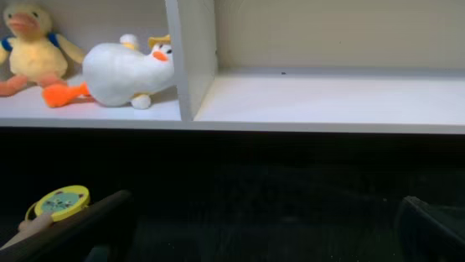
Relative to the yellow duck plush at (38, 60), which way, right or left in the camera view, is the gripper's sideways misalignment?
[1] right
[2] left
Answer: [1] right
From the camera's view, which side of the gripper, left or right, is opposite the side the white duck plush at (126, 74) is on?
[1] left
[2] right
Answer: [2] right
If the yellow duck plush at (38, 60) tows the white duck plush at (126, 74) behind it, which way is the pair heading in the image, left or right?
[1] left
[2] right
Answer: [1] left
